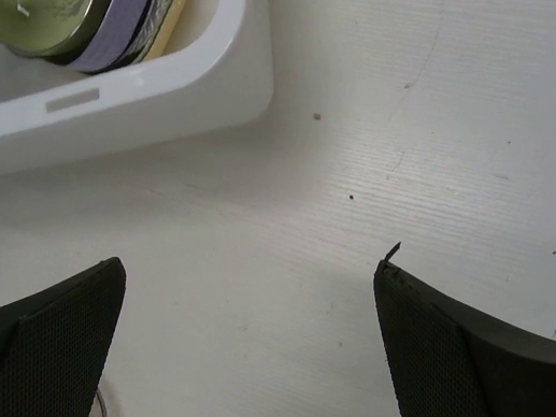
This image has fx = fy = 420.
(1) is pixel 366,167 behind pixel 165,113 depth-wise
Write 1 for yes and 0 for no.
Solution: 1
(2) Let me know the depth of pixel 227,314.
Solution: 343 millimeters
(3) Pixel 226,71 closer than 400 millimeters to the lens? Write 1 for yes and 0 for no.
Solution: 1
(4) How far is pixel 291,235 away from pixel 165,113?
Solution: 135 millimeters
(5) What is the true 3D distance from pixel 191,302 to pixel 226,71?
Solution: 204 millimeters
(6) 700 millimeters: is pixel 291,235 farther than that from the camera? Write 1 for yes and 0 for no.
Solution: 0
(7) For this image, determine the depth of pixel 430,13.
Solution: 335 millimeters
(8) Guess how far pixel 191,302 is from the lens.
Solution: 354 millimeters
